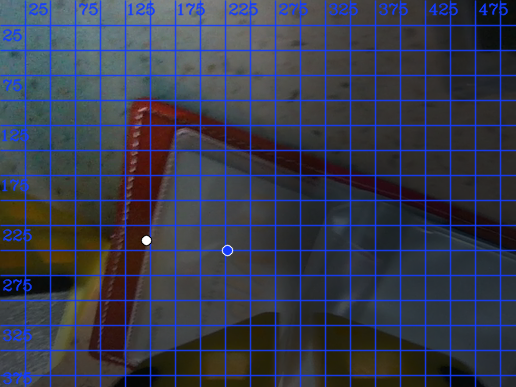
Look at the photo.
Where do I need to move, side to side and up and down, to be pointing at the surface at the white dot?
5.1 cm left / 0.6 cm up
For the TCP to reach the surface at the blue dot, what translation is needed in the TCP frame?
2.3 cm left / 0.3 cm up / 3.1 cm forward
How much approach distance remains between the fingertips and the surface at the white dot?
3.3 cm
